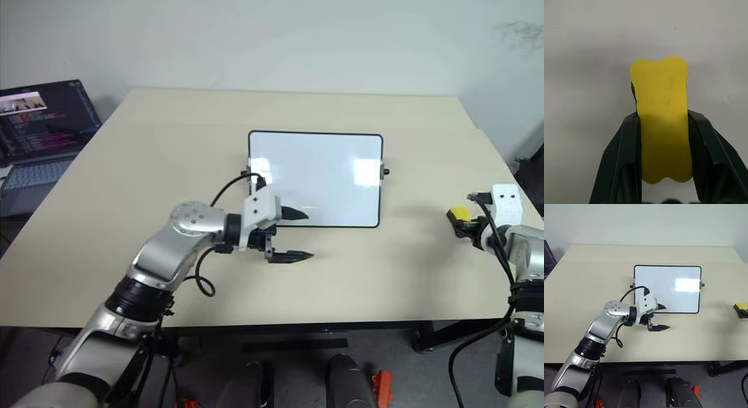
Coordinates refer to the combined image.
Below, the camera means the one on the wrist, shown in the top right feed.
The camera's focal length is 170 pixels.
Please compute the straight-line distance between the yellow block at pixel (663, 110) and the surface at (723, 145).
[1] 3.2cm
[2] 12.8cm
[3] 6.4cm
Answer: [1] 3.2cm
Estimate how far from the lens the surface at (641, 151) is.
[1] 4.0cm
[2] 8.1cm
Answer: [2] 8.1cm
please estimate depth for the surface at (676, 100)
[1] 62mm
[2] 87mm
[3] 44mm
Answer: [2] 87mm
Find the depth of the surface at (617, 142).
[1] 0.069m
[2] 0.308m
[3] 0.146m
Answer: [1] 0.069m
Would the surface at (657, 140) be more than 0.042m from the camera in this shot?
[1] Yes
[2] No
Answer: [1] Yes
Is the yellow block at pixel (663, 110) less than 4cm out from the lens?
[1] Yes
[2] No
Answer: [2] No
